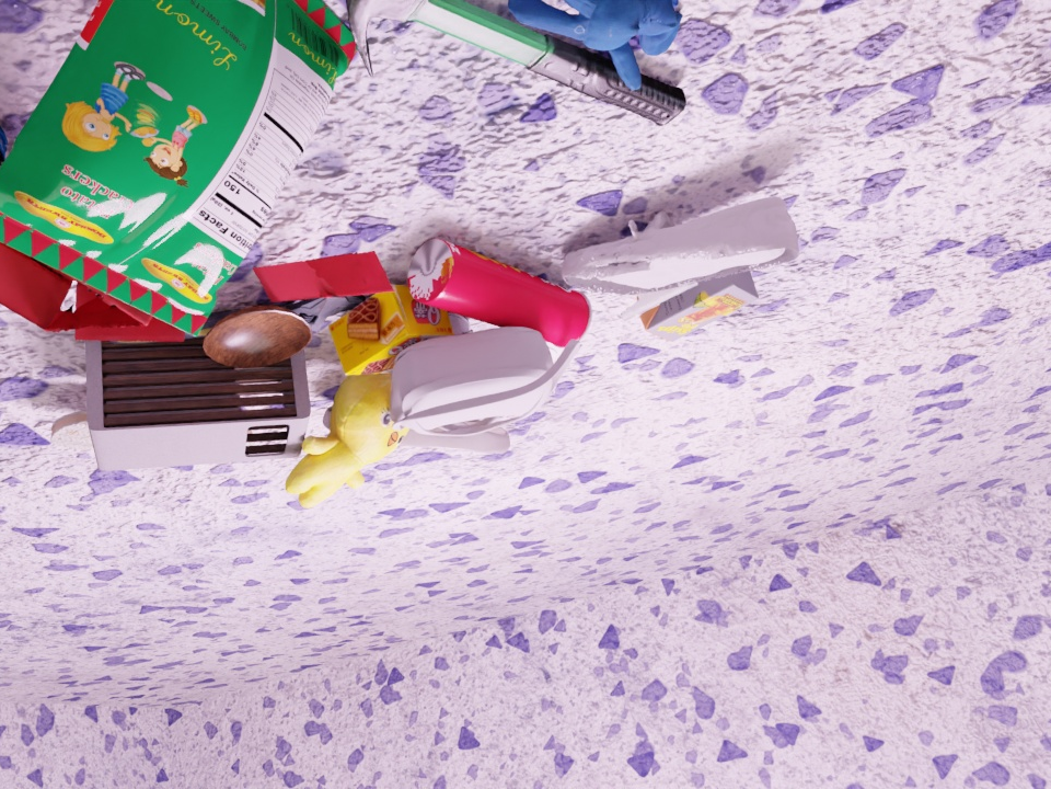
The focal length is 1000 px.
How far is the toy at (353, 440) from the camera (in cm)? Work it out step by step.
Endpoints: (391, 376), (304, 508)
True span ~ 18.8 cm
Span in pixels = sqrt((391 - 304)**2 + (508 - 376)**2) = 158 px
Distance from the camera = focal length * true span / span in pixels = 1000 * 18.8 / 158 = 119.0 cm
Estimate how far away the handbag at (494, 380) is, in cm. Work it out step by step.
Endpoints: (390, 382), (575, 349)
True span ~ 21.2 cm
Span in pixels = sqrt((575 - 390)**2 + (382 - 349)**2) = 188 px
Distance from the camera = focal length * true span / span in pixels = 1000 * 21.2 / 188 = 112.8 cm
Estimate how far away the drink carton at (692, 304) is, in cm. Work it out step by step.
Endpoints: (646, 329), (753, 280)
True span ~ 14.0 cm
Span in pixels = sqrt((753 - 646)**2 + (329 - 280)**2) = 118 px
Distance from the camera = focal length * true span / span in pixels = 1000 * 14.0 / 118 = 118.6 cm
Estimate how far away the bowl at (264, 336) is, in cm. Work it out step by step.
Endpoints: (203, 345), (311, 330)
True span ~ 11.5 cm
Span in pixels = sqrt((311 - 203)**2 + (345 - 330)**2) = 109 px
Distance from the camera = focal length * true span / span in pixels = 1000 * 11.5 / 109 = 105.5 cm
